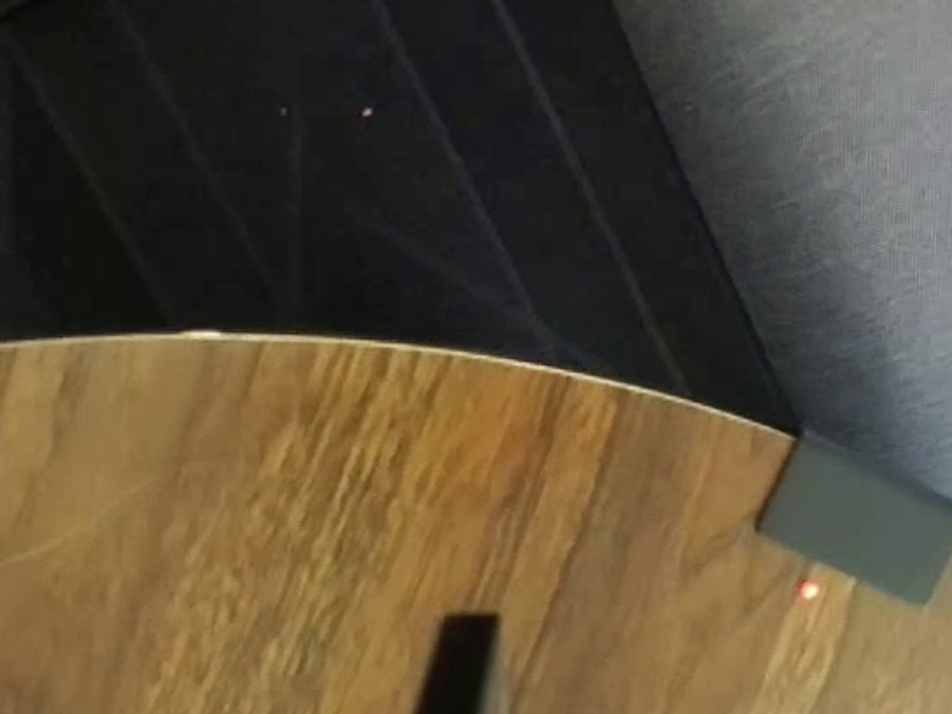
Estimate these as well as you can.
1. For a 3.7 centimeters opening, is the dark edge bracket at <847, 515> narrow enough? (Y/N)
Y
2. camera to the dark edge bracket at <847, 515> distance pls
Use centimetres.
Roughly 31.0 centimeters from the viewpoint.
